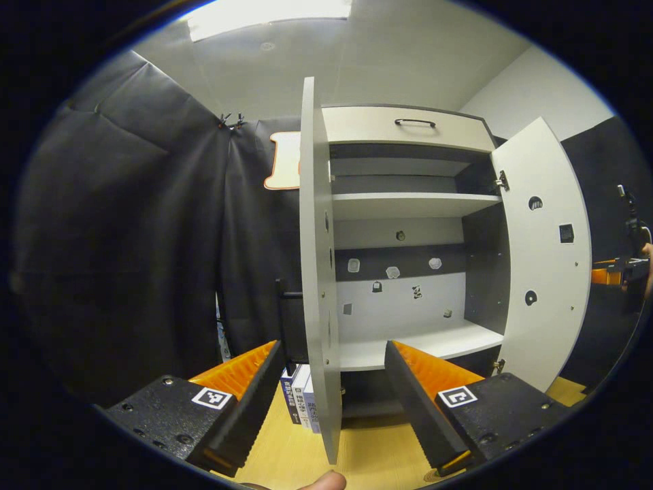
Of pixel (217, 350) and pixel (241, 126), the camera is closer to pixel (217, 350).
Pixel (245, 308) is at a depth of 30 inches.
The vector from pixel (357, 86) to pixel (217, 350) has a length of 90 inches.
